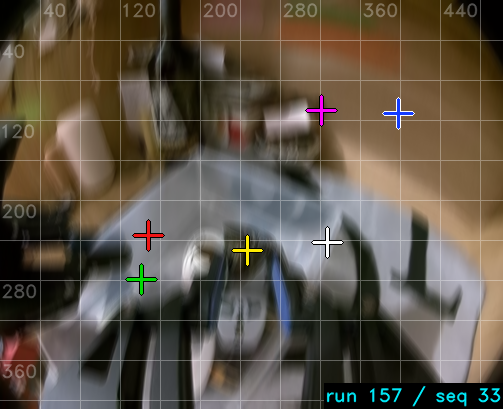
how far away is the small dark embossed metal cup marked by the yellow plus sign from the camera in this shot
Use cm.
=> Approximately 11.1 cm
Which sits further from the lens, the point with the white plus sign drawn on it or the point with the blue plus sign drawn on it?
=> The point with the blue plus sign drawn on it
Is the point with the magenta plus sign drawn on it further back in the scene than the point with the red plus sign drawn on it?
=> Yes
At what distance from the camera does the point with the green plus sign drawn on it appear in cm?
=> Approximately 18.0 cm
